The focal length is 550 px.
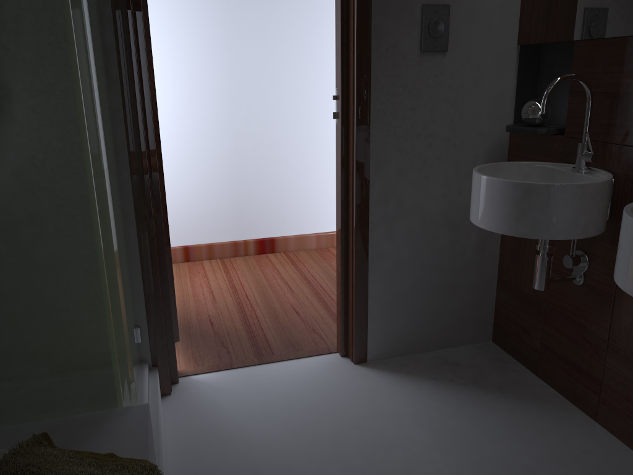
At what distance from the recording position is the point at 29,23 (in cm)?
102

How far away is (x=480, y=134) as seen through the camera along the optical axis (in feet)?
7.17

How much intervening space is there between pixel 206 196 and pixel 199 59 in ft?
2.76

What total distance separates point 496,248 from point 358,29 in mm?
1084

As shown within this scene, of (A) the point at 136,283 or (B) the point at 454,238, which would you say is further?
(B) the point at 454,238

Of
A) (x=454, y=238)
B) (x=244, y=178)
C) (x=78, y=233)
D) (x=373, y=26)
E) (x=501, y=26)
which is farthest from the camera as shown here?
(x=244, y=178)

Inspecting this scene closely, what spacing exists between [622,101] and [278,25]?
2246mm

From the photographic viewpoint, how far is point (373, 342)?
2.31 metres

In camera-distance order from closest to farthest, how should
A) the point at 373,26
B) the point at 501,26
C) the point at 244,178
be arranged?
the point at 373,26
the point at 501,26
the point at 244,178

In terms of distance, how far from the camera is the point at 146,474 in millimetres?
1011

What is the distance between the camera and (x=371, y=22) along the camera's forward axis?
1.94 m

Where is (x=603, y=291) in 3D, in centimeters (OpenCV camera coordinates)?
(95, 18, 182)

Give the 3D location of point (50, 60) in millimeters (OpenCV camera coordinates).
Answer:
(-505, -337, 1043)

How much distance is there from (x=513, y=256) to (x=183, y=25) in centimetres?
228

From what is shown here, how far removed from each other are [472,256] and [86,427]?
167cm

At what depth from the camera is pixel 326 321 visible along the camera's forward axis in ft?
8.89

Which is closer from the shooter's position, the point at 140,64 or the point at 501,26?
the point at 140,64

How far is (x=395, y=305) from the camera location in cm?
229

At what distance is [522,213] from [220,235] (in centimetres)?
237

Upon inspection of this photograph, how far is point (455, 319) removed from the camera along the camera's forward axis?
7.87ft

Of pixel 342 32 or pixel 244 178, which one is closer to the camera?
pixel 342 32

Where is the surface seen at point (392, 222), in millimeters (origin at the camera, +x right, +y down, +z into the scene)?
(304, -60, 2183)

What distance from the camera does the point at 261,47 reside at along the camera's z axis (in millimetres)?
3380
